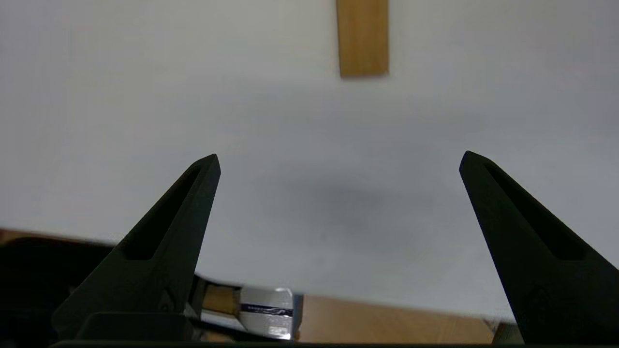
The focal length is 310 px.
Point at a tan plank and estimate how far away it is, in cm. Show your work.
Pixel: (358, 53)
Endpoints: (338, 38), (387, 38)
Span in pixels = 387 − 338 = 49 px
True span ≈ 3.5 cm
Depth = focal length × true span ÷ span in pixels = 310 × 3.5 ÷ 49 = 22.1 cm
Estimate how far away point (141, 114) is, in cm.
25.0
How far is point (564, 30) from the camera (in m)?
0.220
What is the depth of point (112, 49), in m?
0.237
